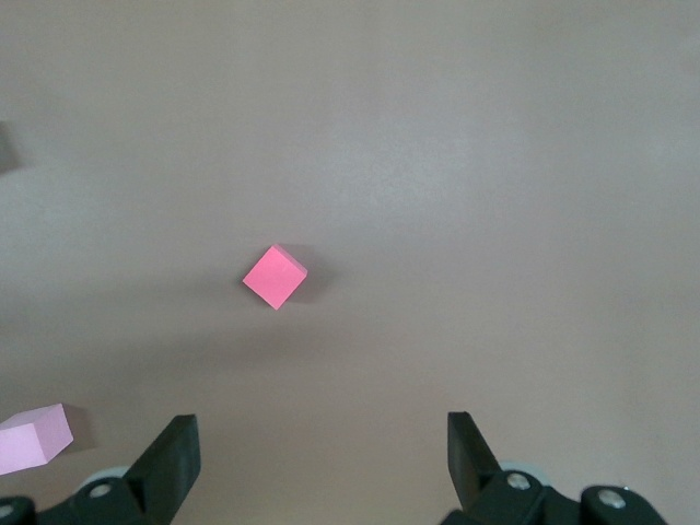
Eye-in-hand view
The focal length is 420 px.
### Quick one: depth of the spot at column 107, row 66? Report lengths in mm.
560 mm

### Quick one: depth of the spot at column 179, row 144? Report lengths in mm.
577 mm

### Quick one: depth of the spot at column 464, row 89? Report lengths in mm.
589 mm

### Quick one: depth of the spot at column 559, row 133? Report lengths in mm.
603 mm

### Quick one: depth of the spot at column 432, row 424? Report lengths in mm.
643 mm

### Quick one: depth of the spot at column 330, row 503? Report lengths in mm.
649 mm

